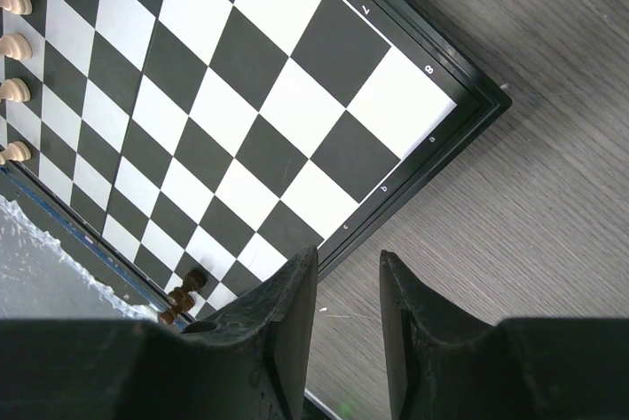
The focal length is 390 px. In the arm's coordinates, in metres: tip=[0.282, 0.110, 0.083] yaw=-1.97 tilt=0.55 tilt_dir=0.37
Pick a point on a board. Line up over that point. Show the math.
Board: at (234, 124)
Spot straight below the gripper: (390, 200)
Offset right in the picture ≈ -0.090 m
Offset up in the picture ≈ 0.029 m
Picture right, in the arm's axes = (cos(yaw), sin(yaw)) = (cos(-1.97), sin(-1.97)) = (-0.389, -0.921)
Picture up, in the arm's axes = (-sin(yaw), cos(yaw)) = (0.921, -0.389)
Move = offset right × picture right + offset up × picture up = -0.090 × (-0.389, -0.921) + 0.029 × (0.921, -0.389) = (0.062, 0.072) m
New position = tip + move = (0.282, 0.110) + (0.062, 0.072) = (0.344, 0.182) m
Distance to move = √(0.062² + 0.072²) = 0.095 m
Already lined up (within 0.02 m)? 0.095 ≥ 0.02, so no
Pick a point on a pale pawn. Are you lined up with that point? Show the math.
Pale pawn: at (12, 91)
Spot straight below the gripper: (390, 200)
Offset right in the picture ≈ -0.279 m
Offset up in the picture ≈ 0.033 m
Picture right, in the arm's axes = (cos(yaw), sin(yaw)) = (cos(-1.97), sin(-1.97)) = (-0.389, -0.921)
Picture up, in the arm's axes = (-sin(yaw), cos(yaw)) = (0.921, -0.389)
Move = offset right × picture right + offset up × picture up = -0.279 × (-0.389, -0.921) + 0.033 × (0.921, -0.389) = (0.139, 0.244) m
New position = tip + move = (0.282, 0.110) + (0.139, 0.244) = (0.421, 0.354) m
Distance to move = √(0.139² + 0.244²) = 0.281 m
Lined up (within 0.02 m)? 0.281 ≥ 0.02, so no
